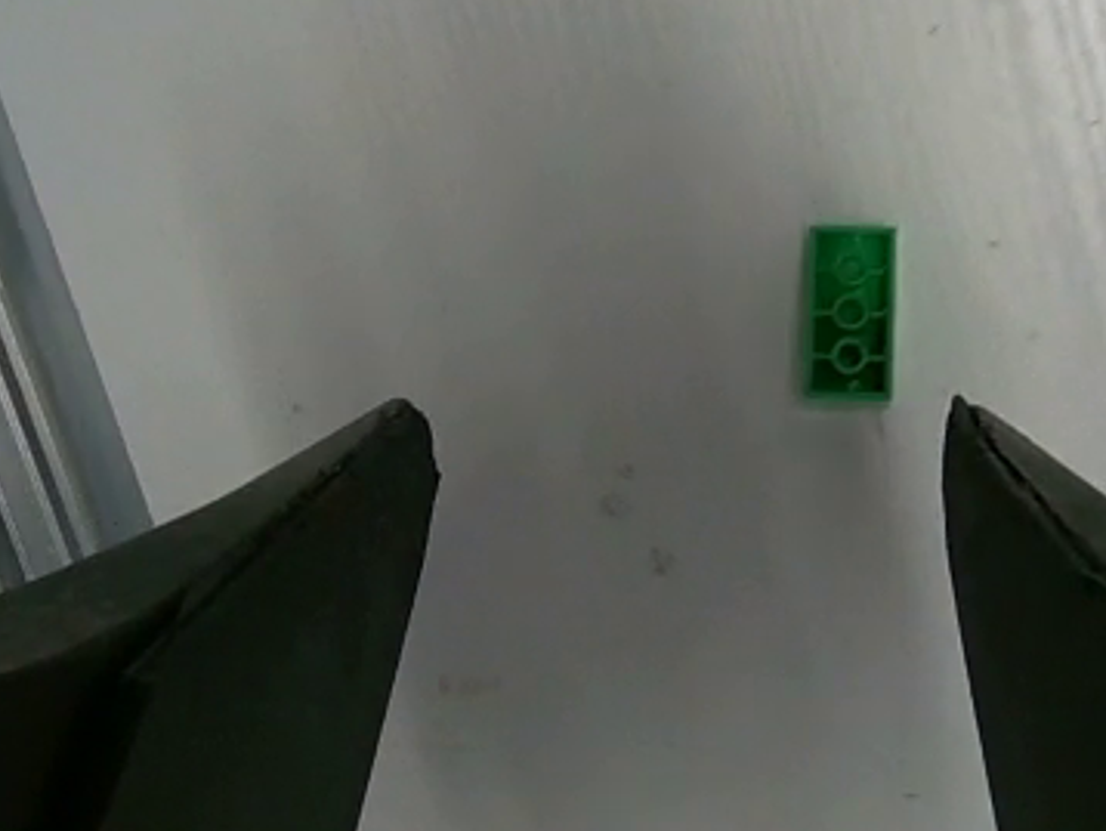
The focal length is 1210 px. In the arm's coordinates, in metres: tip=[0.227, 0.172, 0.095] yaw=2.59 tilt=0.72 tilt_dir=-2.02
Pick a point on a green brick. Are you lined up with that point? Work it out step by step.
Green brick: pixel (848, 261)
Spot straight below the gripper: (745, 307)
Gap right in the picture ≈ 0.019 m
Gap up in the picture ≈ 0.011 m
Picture right, in the arm's axes = (cos(yaw), sin(yaw)) = (cos(2.59), sin(2.59)) = (-0.852, 0.524)
Picture up, in the arm's axes = (-sin(yaw), cos(yaw)) = (-0.524, -0.852)
Move = gap right × picture right + gap up × picture up = 0.019 × (-0.852, 0.524) + 0.011 × (-0.524, -0.852) = (-0.022, 0.001) m
Target = tip + move = (0.227, 0.172) + (-0.022, 0.001) = (0.205, 0.173) m
Distance to move = √((-0.022)² + 0.001²) = 0.022 m
Lined up (within 0.02 m)? 0.022 ≥ 0.02, so no
